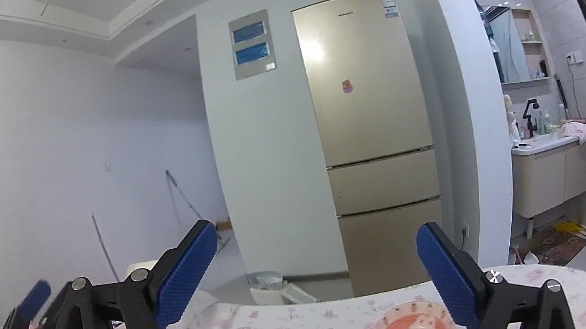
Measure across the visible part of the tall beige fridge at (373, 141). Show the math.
Real span ≈ 50.7 cm
Opposite edges: (324, 152), (429, 129)
Span in the image = sqrt((429 - 324)^2 + (152 - 129)^2) = 107 px
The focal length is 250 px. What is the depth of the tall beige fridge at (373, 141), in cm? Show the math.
Distance from the camera = focal length * real span / span in the image = 250 * 50.7 / 107 = 118.5 cm
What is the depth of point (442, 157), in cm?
155.0
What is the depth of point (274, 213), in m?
1.794
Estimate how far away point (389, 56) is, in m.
1.060
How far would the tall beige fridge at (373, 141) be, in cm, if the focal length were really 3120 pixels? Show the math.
Distance from the camera = focal length * real span / span in the image = 3120 * 50.7 / 107 = 1478.4 cm
